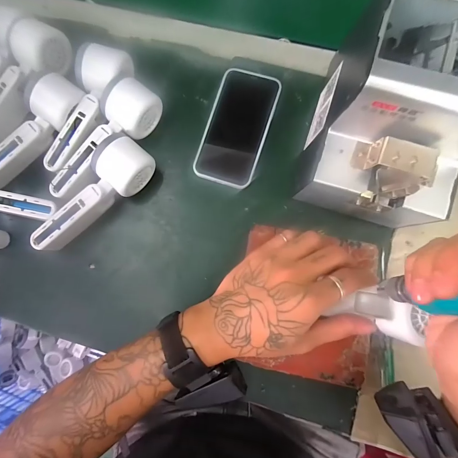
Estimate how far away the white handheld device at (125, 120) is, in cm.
33.8
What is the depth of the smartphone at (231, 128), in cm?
34.8
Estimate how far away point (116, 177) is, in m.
0.31
